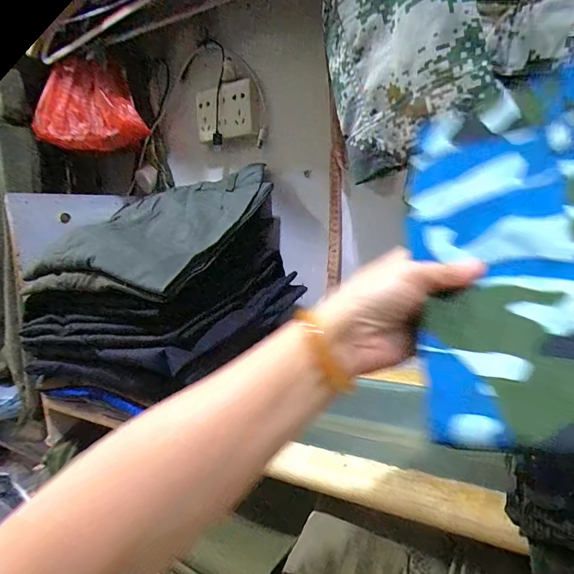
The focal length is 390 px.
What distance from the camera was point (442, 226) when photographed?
28.4cm

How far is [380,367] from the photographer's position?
0.822ft

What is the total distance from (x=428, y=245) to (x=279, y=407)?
0.154 meters

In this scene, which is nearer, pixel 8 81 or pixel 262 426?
pixel 262 426

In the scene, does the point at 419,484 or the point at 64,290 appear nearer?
the point at 419,484

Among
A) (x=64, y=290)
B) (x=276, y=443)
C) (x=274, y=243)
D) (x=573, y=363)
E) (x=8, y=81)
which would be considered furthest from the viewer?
(x=8, y=81)

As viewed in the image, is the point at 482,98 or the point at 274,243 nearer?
the point at 482,98

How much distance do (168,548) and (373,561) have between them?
0.229 m

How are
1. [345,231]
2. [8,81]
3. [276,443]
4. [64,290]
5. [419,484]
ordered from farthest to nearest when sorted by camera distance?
1. [8,81]
2. [345,231]
3. [64,290]
4. [419,484]
5. [276,443]

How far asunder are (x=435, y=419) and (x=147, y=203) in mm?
540

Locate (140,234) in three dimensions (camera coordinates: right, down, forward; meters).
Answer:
(-0.201, -0.072, 0.538)

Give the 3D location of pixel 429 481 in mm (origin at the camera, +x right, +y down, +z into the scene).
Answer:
(131, 178, 358)

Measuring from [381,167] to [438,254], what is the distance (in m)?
0.217

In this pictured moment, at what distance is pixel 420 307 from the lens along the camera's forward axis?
0.247 metres

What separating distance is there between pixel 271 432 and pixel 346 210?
0.415m

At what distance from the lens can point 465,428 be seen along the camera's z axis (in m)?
0.201

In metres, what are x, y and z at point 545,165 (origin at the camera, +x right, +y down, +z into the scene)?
(0.175, -0.082, 0.265)

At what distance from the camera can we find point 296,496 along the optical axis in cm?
43.1

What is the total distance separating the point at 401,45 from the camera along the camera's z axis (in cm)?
41.0

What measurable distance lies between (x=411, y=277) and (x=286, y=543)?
0.335m

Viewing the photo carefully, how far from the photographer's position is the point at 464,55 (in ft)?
1.238

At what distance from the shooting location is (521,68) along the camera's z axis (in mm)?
395

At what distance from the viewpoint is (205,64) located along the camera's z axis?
693 millimetres
